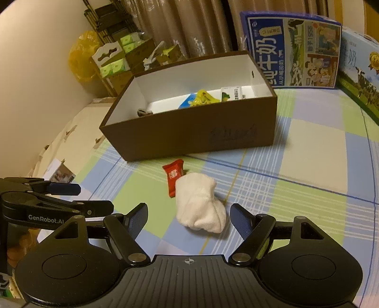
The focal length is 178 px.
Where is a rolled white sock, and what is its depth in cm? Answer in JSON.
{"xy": [200, 202], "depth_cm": 24.4}
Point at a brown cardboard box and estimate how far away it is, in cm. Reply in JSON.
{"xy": [189, 133], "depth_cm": 32.5}
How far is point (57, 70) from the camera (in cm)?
112.2
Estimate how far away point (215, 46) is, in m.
1.332
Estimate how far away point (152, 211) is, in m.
0.318
